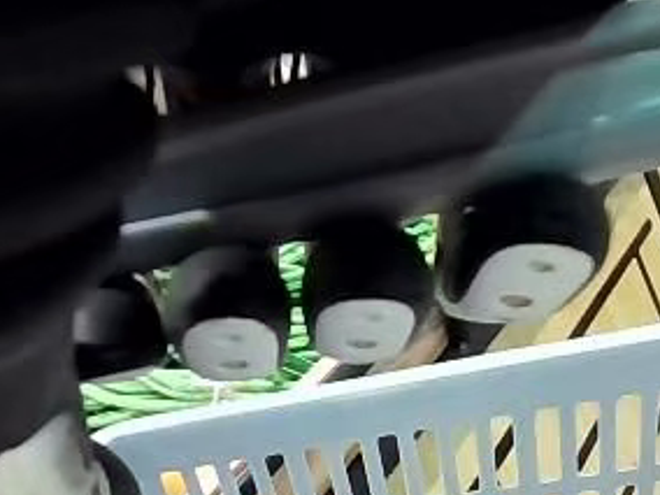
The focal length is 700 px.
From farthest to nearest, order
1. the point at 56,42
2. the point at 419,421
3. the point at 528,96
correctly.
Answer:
the point at 419,421 → the point at 528,96 → the point at 56,42

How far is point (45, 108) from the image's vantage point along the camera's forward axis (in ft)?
0.167

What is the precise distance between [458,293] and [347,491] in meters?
0.222

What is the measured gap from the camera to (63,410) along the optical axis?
71mm

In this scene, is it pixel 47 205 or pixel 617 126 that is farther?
pixel 617 126

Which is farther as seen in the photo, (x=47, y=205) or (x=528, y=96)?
(x=528, y=96)

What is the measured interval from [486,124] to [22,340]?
0.168ft

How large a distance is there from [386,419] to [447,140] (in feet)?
0.711

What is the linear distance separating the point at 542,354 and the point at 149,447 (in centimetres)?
16.0

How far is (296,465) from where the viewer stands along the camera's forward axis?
28.5 centimetres

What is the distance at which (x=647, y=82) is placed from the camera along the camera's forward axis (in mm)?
78

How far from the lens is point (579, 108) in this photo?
79 mm

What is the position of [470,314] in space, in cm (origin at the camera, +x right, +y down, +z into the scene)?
(1.7, 0.9, 9.1)

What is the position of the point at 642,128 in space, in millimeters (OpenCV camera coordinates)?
(31, -11, 80)

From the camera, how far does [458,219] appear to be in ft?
0.282

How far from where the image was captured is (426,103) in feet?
0.253

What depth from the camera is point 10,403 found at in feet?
0.200

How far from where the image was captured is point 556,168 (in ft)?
0.270

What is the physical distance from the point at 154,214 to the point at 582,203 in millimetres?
47

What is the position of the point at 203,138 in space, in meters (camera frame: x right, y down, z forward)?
(-0.014, -0.011, 0.077)

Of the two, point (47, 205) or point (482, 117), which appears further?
point (482, 117)

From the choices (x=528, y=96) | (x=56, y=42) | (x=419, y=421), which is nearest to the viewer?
(x=56, y=42)
